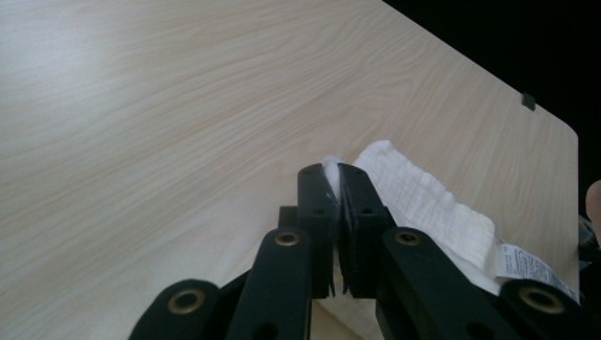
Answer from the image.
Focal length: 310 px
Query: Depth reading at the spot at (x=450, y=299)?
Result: roughly 5.2 centimeters
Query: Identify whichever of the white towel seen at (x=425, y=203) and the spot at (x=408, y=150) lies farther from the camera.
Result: the spot at (x=408, y=150)
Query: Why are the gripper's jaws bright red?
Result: The gripper's jaws aren't red; they are black.
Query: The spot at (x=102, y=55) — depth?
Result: roughly 25.1 centimeters
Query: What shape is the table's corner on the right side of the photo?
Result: Rounded
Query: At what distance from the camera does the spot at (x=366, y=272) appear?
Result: roughly 7.8 centimeters
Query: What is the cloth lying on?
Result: The cloth is lying on a table with a light wood-grain top.
